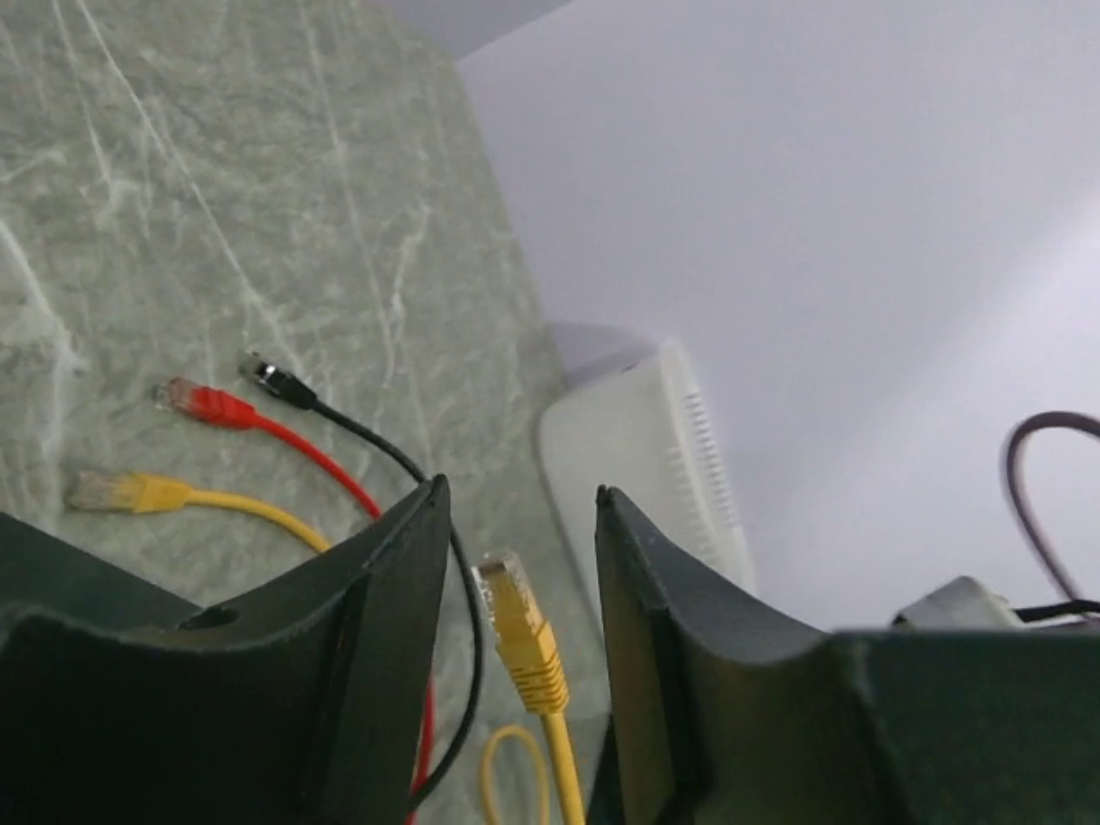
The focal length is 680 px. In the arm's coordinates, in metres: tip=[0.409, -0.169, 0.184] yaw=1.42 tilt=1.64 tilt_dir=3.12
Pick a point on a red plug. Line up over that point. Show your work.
Red plug: pixel (219, 408)
Spot straight below the gripper: (18, 656)
Gap right in the image ≈ 0.010 m
Gap up in the image ≈ 0.116 m
Image right, in the arm's axes = (cos(yaw), sin(yaw)) = (cos(1.42), sin(1.42)) = (0.150, 0.989)
Image up, in the arm's axes = (-sin(yaw), cos(yaw)) = (-0.989, 0.150)
Move = gap right * image right + gap up * image up = 0.010 * (0.150, 0.989) + 0.116 * (-0.989, 0.150) = (-0.113, 0.027) m
Target = tip + move = (0.409, -0.169) + (-0.113, 0.027) = (0.296, -0.142) m
Distance to move = sqrt((-0.113)^2 + 0.027^2) = 0.116 m
Lined up already (within 0.02 m)? 0.116 >= 0.02, so no
